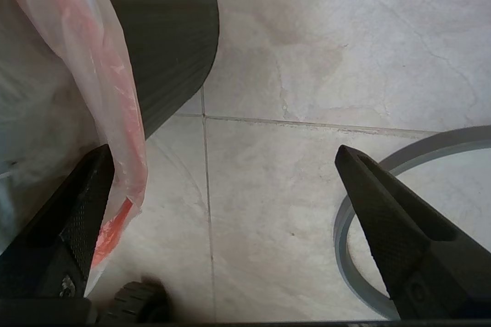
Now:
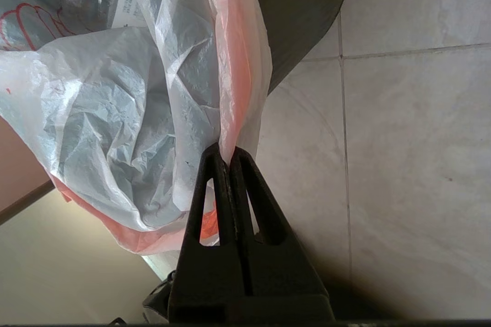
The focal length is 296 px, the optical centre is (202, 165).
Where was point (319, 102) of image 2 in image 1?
[184, 156]
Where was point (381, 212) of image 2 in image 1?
[240, 263]
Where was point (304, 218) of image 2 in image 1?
[170, 270]
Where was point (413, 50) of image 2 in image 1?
[262, 119]
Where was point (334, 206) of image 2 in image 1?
[199, 257]
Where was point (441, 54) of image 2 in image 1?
[283, 127]
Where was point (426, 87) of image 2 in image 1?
[273, 153]
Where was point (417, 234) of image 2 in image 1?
[270, 283]
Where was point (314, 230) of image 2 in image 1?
[180, 281]
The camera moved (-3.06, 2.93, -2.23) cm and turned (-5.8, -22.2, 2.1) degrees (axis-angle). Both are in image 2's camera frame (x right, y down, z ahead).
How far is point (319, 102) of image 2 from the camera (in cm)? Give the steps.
In image 1: (184, 156)
Lens distortion: small
Without the rotation = (184, 156) rotated by (5.8, 22.2, -2.1) degrees = (302, 123)
Parallax in y = 123 - 102 = 21 px
Pixels from centre = 123 - 165 = -42 px
Depth = (focal length × move down - pixels from centre × move ahead) / parallax = (296 × 2.93 - (-42) × (-2.23)) / 21 = (867.28 - 93.66) / 21 = 773.62 / 21 = 36.8 cm
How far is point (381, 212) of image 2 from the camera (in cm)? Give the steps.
In image 1: (240, 263)
Lens distortion: small
Without the rotation = (240, 263) rotated by (5.8, 22.2, -2.1) degrees = (370, 238)
Parallax in y = 238 - 212 = 26 px
Pixels from centre = 238 - 165 = 73 px
Depth = (focal length × move down - pixels from centre × move ahead) / parallax = (296 × 2.93 - 73 × (-2.23)) / 26 = (867.28 - (-162.79)) / 26 = 1030.07 / 26 = 39.6 cm
